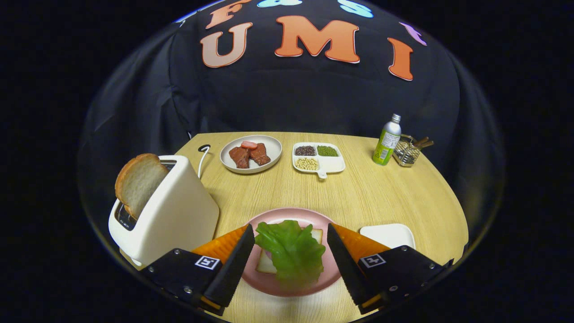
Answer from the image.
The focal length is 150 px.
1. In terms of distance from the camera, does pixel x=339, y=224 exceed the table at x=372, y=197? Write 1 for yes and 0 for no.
0
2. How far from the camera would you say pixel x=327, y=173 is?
40.6 cm
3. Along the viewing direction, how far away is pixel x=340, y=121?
63.8 cm
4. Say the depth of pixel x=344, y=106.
58.3 cm
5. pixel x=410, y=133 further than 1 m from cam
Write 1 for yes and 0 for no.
0
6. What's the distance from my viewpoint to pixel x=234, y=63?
48.1 cm
